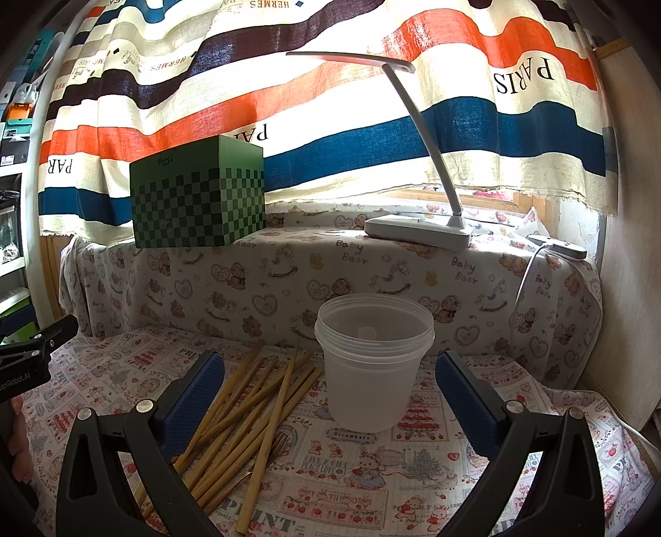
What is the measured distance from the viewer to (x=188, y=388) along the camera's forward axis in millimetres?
71

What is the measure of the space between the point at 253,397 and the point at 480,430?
22.4 cm

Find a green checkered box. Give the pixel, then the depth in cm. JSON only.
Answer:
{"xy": [198, 193], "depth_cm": 25.9}

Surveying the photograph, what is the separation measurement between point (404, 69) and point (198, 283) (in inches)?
16.05

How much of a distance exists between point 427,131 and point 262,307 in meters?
0.302

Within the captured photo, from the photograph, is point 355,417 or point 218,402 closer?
point 355,417

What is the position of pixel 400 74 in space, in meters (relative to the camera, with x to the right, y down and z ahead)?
(0.093, -0.269, 0.245)

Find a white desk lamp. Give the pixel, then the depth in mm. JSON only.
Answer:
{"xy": [417, 231], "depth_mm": 267}

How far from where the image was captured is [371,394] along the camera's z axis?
179mm

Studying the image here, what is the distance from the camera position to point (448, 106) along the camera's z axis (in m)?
0.215

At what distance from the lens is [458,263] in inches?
10.29

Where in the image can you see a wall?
(628, 289)

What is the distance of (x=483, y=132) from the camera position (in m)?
0.206

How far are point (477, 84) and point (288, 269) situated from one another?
1.051 feet

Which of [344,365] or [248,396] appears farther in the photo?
[248,396]

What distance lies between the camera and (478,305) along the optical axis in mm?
272

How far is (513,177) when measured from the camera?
25.8 centimetres

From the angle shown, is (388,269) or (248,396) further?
(388,269)

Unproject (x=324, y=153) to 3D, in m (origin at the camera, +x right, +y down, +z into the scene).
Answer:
(-0.009, -0.194, 0.357)

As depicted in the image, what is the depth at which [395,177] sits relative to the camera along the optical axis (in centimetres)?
34.8
